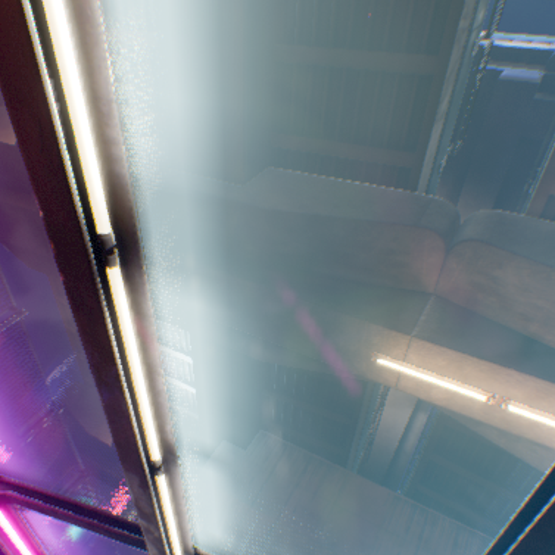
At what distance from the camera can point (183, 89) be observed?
10.7m

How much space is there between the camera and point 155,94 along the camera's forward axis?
1296cm

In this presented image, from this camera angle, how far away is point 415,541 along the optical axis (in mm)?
14408

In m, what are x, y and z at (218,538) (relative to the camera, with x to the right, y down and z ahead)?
(-1.90, 8.43, 13.98)

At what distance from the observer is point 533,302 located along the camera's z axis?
9071 millimetres

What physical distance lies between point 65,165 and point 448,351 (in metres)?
8.17

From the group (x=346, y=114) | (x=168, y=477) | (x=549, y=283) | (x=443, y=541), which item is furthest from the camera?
(x=443, y=541)

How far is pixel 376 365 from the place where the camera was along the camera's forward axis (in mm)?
10018

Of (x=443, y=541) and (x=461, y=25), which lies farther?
(x=443, y=541)

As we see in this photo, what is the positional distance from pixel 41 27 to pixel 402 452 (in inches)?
959

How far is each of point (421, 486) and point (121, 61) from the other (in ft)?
51.6

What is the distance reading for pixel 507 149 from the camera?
74.3ft

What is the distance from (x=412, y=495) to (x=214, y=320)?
10.6m

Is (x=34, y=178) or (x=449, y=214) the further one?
(x=449, y=214)

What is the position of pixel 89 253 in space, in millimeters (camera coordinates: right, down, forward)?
(-1056, -119, 2577)

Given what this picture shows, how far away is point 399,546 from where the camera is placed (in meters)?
14.2

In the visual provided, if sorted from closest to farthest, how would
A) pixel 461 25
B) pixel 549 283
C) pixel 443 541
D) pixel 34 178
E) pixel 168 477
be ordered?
pixel 34 178, pixel 168 477, pixel 549 283, pixel 461 25, pixel 443 541

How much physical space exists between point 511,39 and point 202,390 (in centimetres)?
2153

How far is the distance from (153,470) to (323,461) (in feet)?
45.0

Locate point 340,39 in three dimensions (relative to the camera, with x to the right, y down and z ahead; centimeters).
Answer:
(119, -467, 1057)

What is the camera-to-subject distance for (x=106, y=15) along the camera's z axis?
12662 mm

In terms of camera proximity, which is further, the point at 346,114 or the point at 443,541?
the point at 443,541

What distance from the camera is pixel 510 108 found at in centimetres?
2192
